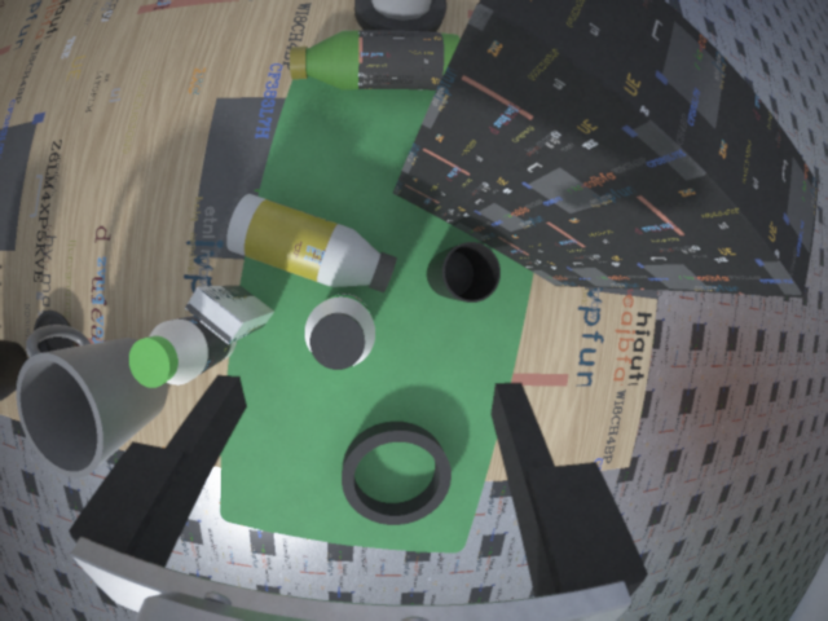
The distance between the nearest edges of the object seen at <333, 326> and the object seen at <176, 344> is 0.074 m.
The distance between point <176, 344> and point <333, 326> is 0.107 m.
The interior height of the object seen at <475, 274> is 0.060 m.
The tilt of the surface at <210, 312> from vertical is 90 degrees.
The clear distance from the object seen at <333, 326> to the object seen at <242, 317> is 0.038 m.
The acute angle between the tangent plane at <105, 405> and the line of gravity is 2 degrees.
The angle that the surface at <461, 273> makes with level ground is 0 degrees.
